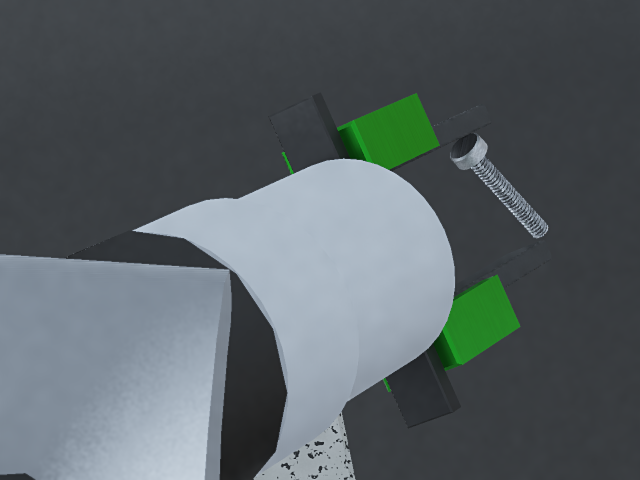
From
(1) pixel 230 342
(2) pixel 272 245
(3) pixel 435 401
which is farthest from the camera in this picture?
(3) pixel 435 401

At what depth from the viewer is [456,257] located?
1.80m

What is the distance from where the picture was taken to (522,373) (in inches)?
68.99

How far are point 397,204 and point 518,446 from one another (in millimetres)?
1087

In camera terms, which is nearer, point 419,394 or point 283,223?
point 283,223

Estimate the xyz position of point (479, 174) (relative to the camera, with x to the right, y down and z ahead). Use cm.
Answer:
(4.9, -2.0, 75.3)

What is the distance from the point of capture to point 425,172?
1840 millimetres

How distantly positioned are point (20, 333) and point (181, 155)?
4.404 ft

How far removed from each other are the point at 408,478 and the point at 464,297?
3.362 ft

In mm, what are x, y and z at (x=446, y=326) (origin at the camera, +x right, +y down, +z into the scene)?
(35, 24, 681)

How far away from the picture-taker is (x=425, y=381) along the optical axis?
2.231 ft

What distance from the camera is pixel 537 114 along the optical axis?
187.0 cm

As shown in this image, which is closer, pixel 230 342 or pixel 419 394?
pixel 230 342

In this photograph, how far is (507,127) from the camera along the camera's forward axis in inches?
73.34

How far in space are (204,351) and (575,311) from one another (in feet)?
4.25

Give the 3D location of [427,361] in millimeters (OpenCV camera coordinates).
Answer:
(30, 34, 678)

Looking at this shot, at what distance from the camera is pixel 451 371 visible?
175.2cm

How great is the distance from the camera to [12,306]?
51.0 centimetres

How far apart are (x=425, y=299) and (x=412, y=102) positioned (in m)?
0.08

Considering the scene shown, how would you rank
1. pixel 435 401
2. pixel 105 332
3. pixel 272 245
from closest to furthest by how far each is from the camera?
pixel 105 332 < pixel 272 245 < pixel 435 401

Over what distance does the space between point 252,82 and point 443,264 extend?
1.23 metres

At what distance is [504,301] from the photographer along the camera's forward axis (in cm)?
71.0

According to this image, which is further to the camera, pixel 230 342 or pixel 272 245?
pixel 272 245
